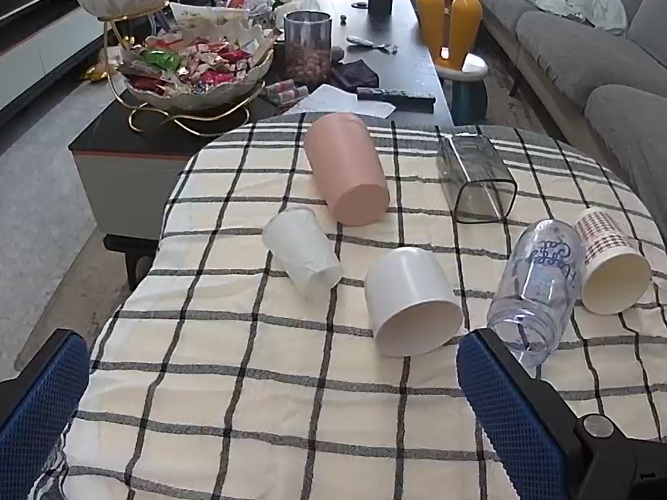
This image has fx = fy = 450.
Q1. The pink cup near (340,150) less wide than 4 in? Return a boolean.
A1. true

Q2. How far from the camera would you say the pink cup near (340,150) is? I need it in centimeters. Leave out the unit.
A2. 43.3

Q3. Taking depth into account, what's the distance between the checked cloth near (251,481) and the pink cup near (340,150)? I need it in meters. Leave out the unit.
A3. 0.307

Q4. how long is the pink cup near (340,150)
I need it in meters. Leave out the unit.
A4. 0.121

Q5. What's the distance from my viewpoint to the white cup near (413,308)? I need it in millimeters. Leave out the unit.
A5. 287

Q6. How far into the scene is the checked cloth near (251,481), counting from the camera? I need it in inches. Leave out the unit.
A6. 9.9

